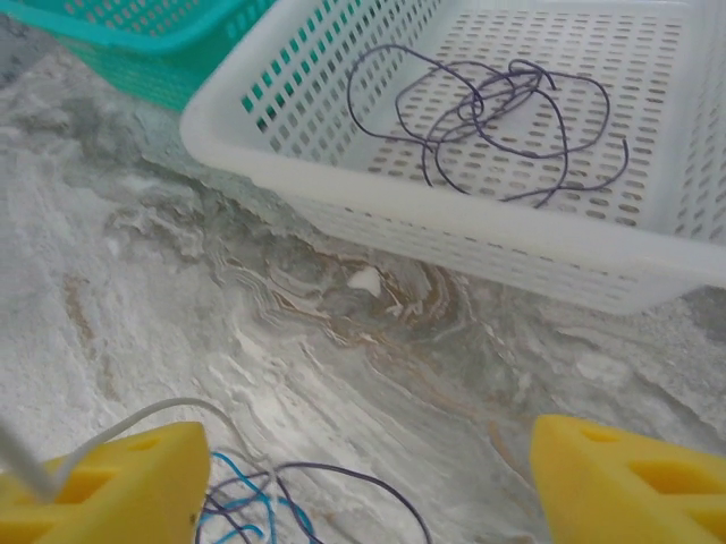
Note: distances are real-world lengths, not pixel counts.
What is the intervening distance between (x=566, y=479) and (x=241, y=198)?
0.30 meters

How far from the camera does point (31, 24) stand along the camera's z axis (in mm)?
326

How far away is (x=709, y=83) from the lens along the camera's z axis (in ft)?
0.85

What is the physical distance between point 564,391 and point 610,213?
0.11 meters

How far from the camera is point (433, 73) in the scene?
0.35 m

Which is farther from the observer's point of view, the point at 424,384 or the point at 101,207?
the point at 101,207

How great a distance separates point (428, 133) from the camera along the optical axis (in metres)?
0.32

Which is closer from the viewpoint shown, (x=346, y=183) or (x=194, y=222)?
(x=346, y=183)

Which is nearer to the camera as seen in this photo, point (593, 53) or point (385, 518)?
point (385, 518)

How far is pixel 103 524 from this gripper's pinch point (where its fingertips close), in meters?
0.05

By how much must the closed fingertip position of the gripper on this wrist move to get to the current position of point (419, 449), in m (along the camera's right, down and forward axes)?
(0.025, 0.049, 0.118)

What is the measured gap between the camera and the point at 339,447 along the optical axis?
8.64 inches

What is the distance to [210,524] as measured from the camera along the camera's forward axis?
21.2 centimetres

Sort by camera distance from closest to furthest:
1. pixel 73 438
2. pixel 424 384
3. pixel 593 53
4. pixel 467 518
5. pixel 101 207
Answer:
1. pixel 467 518
2. pixel 424 384
3. pixel 73 438
4. pixel 593 53
5. pixel 101 207

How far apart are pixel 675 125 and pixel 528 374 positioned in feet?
0.62

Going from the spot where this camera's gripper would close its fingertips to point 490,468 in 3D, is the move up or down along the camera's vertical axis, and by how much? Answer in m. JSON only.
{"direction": "down", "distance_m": 0.054}

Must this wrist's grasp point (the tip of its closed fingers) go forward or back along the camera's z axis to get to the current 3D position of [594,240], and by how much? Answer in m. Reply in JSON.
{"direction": "forward", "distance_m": 0.040}

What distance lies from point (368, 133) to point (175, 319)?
177 millimetres

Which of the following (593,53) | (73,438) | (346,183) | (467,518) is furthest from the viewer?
(593,53)

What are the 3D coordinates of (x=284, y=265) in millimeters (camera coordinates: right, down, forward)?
(-52, -4, 287)

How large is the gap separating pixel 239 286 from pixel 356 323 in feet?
0.28

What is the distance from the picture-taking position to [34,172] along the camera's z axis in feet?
1.32

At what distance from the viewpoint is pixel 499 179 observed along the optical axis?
0.917ft

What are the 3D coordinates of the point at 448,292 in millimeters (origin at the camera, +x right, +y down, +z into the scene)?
(48, 12, 253)

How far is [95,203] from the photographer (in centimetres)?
36.2

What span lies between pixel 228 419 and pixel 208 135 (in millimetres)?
147

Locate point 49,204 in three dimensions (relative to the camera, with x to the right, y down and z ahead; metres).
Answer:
(-0.269, -0.058, 0.374)
